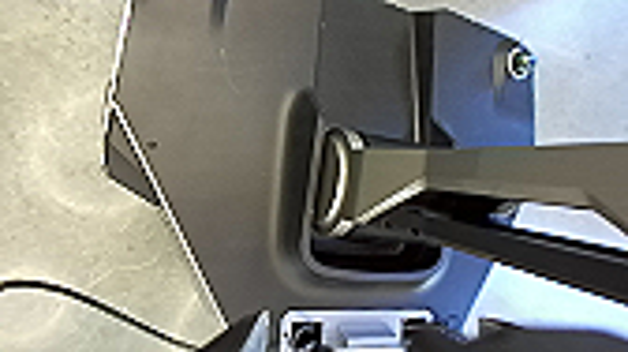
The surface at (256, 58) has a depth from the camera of 41.8 cm.
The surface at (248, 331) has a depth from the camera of 11.0 cm.
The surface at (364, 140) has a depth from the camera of 37.2 cm.
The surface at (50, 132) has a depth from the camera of 60.0 cm.
